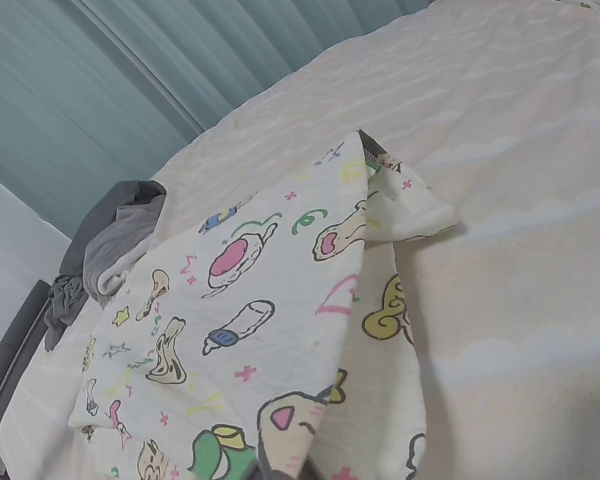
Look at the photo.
Query: Depth reading at the surface at (315, 82)?
1) 40.1 cm 2) 70.9 cm
Result: 2) 70.9 cm
Query: Find the depth of the surface at (71, 181).
1) 170.3 cm 2) 92.6 cm
Result: 1) 170.3 cm
Query: The surface at (290, 77) vs the surface at (322, 139): is the first one nearer the camera?
1) Yes 2) No
Result: 2) No
Query: Estimate how far from the lens the surface at (211, 109) is.
1) 148.8 cm 2) 234.0 cm
Result: 1) 148.8 cm
Query: The surface at (509, 335) and the surface at (53, 204): which of them is farther from the lens?
1) the surface at (509, 335) 2) the surface at (53, 204)
Result: 2) the surface at (53, 204)
